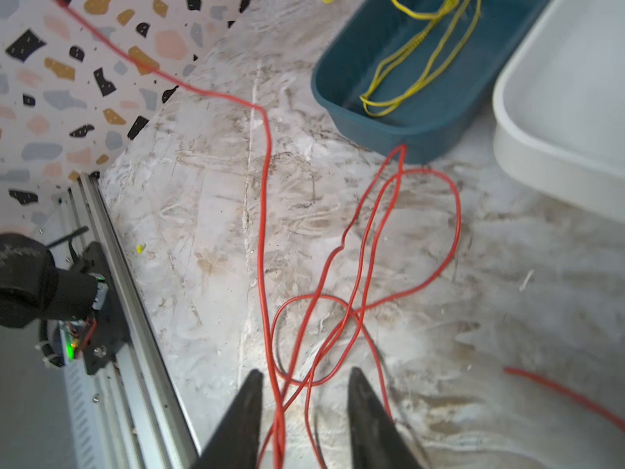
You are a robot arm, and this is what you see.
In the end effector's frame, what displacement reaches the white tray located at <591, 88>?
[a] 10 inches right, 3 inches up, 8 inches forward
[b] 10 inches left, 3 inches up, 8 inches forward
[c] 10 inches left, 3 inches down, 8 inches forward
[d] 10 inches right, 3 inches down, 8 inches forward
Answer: [a] 10 inches right, 3 inches up, 8 inches forward
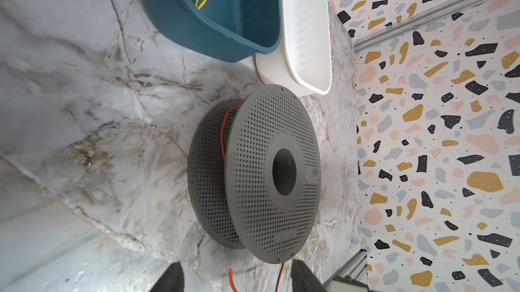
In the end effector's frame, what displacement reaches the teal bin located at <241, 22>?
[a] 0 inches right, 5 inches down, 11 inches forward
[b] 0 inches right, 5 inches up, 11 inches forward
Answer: [b] 0 inches right, 5 inches up, 11 inches forward
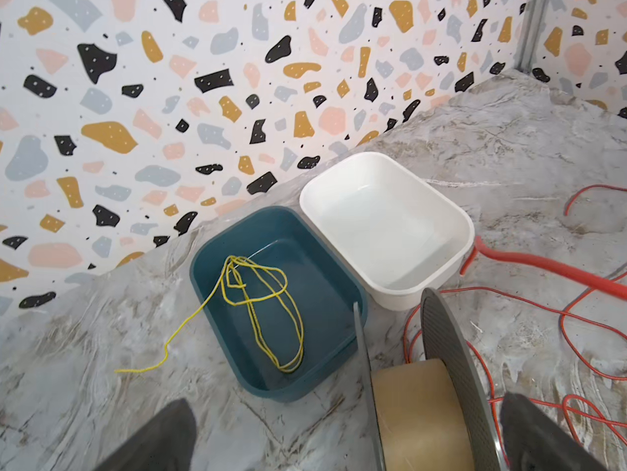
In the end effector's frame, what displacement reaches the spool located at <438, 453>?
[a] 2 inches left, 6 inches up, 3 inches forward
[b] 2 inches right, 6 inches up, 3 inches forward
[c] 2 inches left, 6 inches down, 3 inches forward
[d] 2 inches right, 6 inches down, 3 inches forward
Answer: [d] 2 inches right, 6 inches down, 3 inches forward
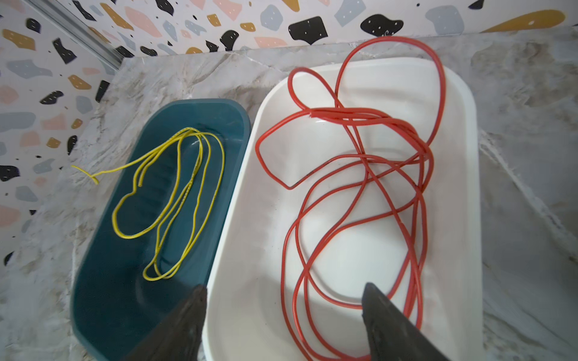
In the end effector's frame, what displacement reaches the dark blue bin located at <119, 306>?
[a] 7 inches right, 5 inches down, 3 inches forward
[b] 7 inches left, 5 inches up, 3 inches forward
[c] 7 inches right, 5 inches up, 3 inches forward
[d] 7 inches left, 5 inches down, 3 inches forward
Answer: [d] 7 inches left, 5 inches down, 3 inches forward
